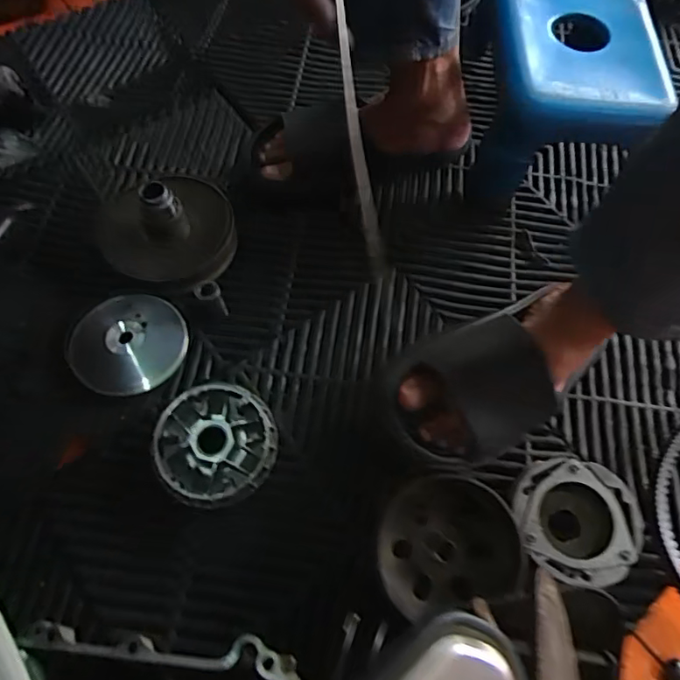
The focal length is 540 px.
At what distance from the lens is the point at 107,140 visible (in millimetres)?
661

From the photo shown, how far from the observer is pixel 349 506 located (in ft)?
1.60

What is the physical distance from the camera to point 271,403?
52.2 cm

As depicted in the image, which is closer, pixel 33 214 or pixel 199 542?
pixel 199 542

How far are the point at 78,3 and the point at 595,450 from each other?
0.90 meters

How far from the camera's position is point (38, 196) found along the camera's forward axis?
616 mm

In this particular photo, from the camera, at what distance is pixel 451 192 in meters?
0.64

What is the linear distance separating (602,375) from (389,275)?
23.7 centimetres

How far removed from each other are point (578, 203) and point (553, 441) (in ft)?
0.97

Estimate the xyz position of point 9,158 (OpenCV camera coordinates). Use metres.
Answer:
(-0.391, -0.215, 0.651)

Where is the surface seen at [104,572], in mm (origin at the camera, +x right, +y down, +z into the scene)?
(-195, 193, 456)

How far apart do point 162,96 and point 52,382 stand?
38.4 cm

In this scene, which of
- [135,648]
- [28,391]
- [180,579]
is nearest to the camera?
[135,648]

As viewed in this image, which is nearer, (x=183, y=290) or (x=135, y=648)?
(x=135, y=648)

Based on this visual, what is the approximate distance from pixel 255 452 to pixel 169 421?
8.2 cm

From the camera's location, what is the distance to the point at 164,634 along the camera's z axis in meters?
0.43

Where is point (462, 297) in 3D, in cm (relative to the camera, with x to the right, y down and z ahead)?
(13.2, -4.6, 58.2)

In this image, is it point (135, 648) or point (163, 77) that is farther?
point (163, 77)

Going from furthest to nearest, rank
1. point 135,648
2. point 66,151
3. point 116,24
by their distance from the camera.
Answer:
point 116,24 → point 66,151 → point 135,648

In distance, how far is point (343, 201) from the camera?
632 millimetres

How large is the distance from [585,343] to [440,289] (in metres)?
0.18

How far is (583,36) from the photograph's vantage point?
606 mm

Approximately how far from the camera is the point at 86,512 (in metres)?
0.48
